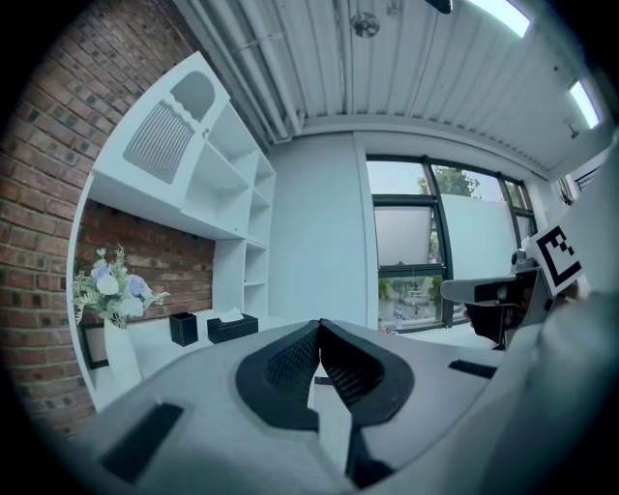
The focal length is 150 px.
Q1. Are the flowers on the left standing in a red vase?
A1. No, the vase holding the flowers is white.

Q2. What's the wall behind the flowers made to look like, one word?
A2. Brick

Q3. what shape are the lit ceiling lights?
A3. long, narrow rectangles

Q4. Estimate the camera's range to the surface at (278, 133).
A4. 1.37 metres

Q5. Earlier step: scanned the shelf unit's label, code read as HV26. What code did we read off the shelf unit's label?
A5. The shelf unit's label code was HV26.

